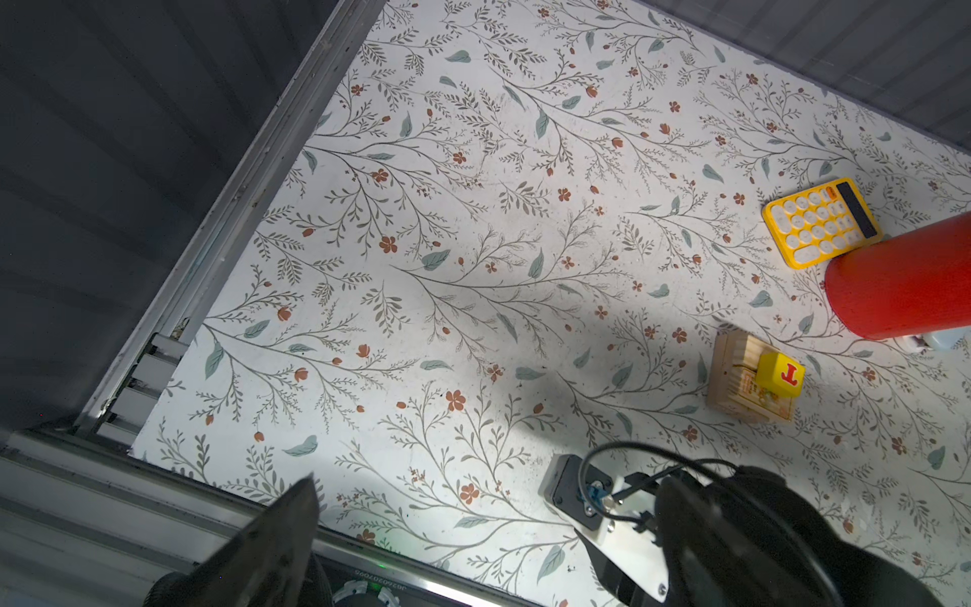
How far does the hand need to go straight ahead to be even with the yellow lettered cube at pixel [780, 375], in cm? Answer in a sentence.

The approach-axis offset between the TCP and the yellow lettered cube at pixel [780, 375] is 19.1 cm.

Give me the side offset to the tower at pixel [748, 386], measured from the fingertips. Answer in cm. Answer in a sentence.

The arm's lateral step to align the jaws with the tower at pixel [748, 386] is 25.8 cm to the right.

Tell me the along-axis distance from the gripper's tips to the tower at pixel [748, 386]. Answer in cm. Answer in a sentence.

Projected onto the approach axis, the distance from the fingertips to the tower at pixel [748, 386] comes to 19.7 cm.

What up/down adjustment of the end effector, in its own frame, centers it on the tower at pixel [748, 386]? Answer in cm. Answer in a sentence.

The up/down offset of the tower at pixel [748, 386] from the tool axis, in the gripper's frame, is 12.7 cm down.

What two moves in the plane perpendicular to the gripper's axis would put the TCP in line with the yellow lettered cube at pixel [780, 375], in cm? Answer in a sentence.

To center the yellow lettered cube at pixel [780, 375] on the tool axis, the gripper moves 27.7 cm to the right and 11.0 cm down.

